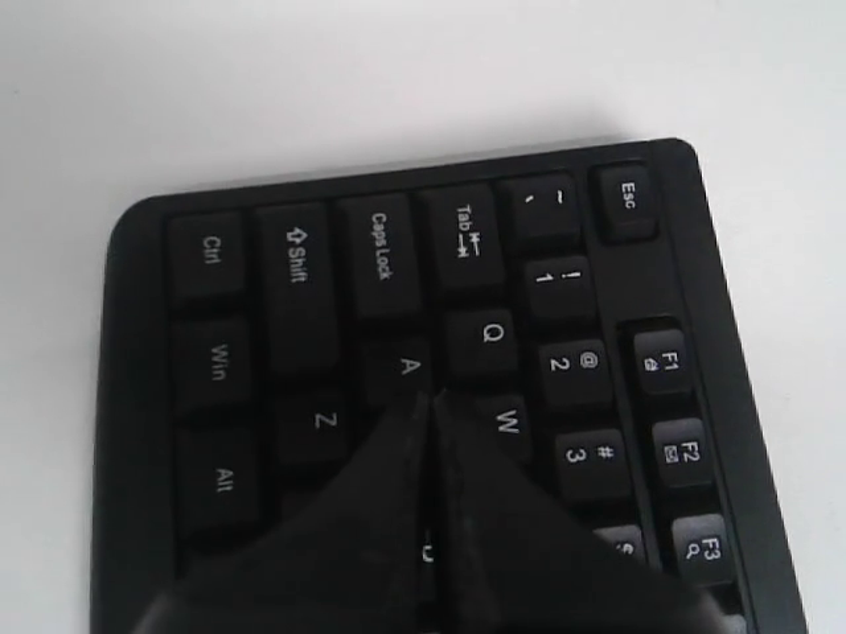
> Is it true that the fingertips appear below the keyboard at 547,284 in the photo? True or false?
True.
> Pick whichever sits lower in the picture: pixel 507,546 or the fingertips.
In the picture, pixel 507,546 appears lower than the fingertips.
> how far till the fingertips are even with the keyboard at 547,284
Roughly 3.4 cm ahead of the tips.
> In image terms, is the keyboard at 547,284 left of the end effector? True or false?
false
